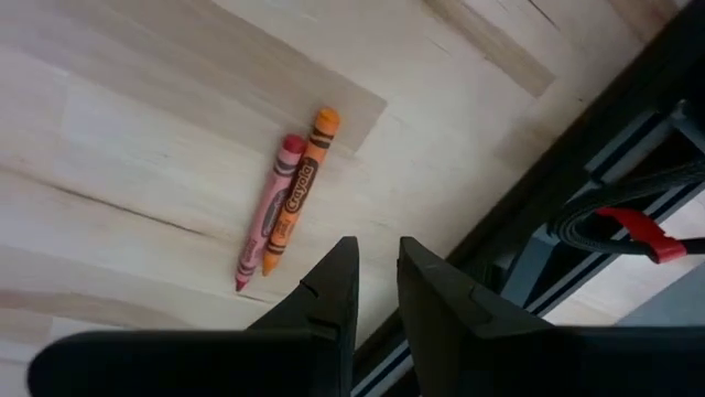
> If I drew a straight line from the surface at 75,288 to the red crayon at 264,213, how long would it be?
about 10.4 centimeters
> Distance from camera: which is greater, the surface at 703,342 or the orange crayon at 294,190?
the orange crayon at 294,190
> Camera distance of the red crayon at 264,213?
about 15.8 centimeters
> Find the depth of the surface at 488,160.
about 16.6 centimeters
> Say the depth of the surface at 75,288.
about 17.2 centimeters
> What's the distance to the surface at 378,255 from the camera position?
about 19.1 centimeters
